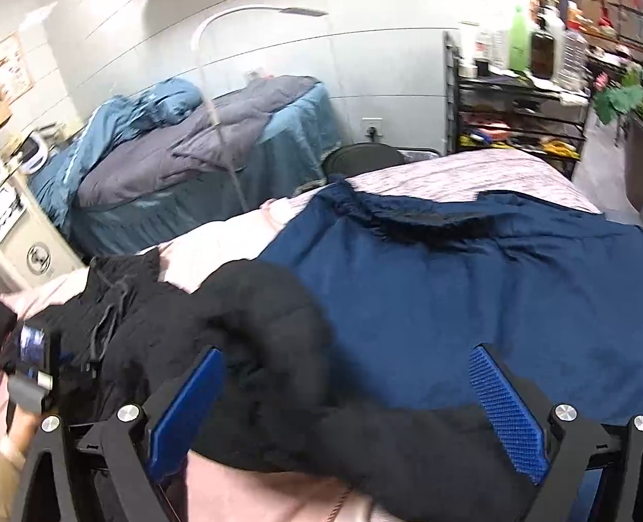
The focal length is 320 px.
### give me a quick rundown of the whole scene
A two-jaw gripper is over a pink-covered bed with a black garment and a dark blue garment spread on it. Behind is another bed with teal and grey bedding, with a curved lamp in front of it. A black rack with bottles and other items stands against the pale wall at the right.

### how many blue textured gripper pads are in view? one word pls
Two

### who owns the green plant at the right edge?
Can't tell who owns the plant from a photo.

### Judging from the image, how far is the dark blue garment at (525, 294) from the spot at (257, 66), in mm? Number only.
1501

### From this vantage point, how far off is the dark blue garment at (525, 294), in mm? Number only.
210

